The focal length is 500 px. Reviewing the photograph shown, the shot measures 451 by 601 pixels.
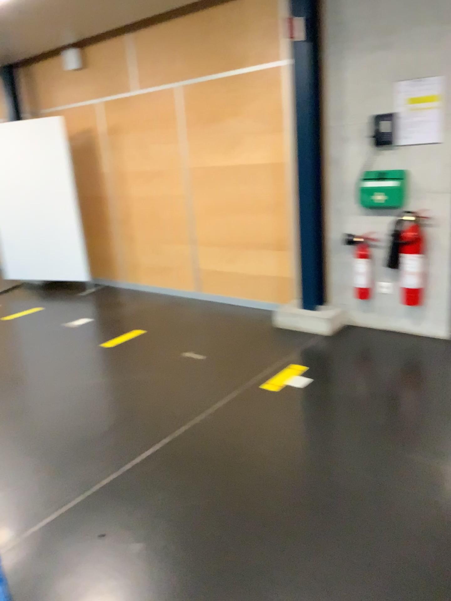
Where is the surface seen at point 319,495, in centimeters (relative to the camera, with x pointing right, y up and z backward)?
(40, -85, -212)

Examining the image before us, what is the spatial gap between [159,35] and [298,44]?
131 cm

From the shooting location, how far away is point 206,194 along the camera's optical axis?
4.72m

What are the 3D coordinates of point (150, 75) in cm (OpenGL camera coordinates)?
(-68, 202, -464)

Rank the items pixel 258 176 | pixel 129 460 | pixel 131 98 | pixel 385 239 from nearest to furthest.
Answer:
pixel 129 460 → pixel 385 239 → pixel 258 176 → pixel 131 98

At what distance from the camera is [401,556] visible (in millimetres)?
1777

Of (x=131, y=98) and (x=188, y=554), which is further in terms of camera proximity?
(x=131, y=98)

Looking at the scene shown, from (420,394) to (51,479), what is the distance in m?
2.01

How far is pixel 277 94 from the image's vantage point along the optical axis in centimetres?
402

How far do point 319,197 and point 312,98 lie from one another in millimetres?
760

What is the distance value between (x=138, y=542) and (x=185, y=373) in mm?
1553

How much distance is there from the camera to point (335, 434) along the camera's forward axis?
2.55m

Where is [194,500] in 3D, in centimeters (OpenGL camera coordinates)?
(-13, -88, -215)

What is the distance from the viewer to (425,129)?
336 centimetres

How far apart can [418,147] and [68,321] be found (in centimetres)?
333

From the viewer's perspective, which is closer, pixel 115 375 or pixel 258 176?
pixel 115 375

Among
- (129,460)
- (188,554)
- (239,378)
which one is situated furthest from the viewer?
(239,378)

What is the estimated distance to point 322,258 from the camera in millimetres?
4254

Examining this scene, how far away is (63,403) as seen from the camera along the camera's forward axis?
3.11 metres

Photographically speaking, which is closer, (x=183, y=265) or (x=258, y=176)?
(x=258, y=176)

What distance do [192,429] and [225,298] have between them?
2215 mm

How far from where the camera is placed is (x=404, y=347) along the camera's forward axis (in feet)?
11.6

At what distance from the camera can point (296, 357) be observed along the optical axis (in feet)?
11.7
